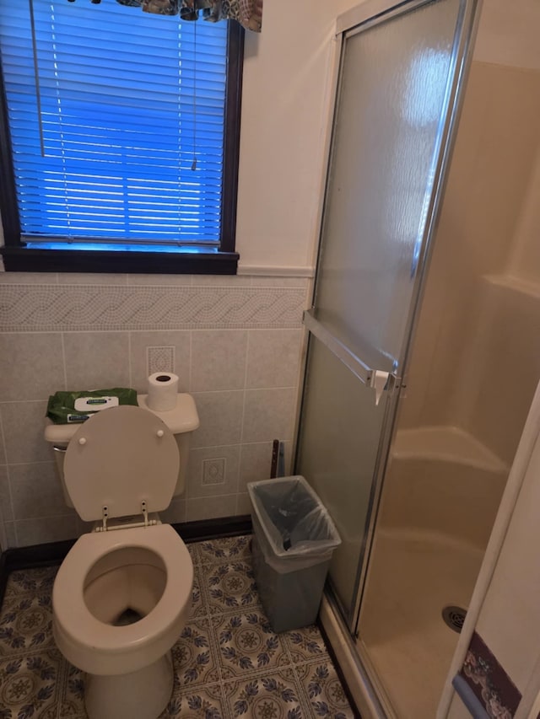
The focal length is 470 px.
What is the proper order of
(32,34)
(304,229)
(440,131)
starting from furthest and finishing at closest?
(304,229)
(32,34)
(440,131)

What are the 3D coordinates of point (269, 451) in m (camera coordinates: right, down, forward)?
(0.00, 0.40, 2.05)

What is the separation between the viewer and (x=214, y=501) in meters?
2.06

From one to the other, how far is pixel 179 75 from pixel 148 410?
1.08 m

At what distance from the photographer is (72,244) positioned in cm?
161

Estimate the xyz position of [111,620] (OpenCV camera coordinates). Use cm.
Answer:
(-53, 87, 158)

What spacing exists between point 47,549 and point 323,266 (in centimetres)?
154

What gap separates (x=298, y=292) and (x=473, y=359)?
86cm

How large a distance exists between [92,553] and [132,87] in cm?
146

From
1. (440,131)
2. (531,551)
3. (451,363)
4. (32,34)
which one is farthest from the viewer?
(451,363)

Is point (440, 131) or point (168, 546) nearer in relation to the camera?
point (440, 131)

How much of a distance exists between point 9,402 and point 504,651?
1.60 metres

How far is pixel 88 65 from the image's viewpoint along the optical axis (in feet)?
4.77

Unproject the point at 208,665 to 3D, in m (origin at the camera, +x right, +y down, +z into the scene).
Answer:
(-0.20, 1.01, 1.56)

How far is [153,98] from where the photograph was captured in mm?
1533

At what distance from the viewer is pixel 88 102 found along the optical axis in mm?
1484

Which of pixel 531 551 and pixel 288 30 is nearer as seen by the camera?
pixel 531 551

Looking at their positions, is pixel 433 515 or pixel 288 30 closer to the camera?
pixel 288 30

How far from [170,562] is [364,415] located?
2.44 ft

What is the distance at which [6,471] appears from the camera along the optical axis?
173 cm

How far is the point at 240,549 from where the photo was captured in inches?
80.4

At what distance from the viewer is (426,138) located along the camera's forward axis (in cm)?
112

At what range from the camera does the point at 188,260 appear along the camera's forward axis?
1.65 metres
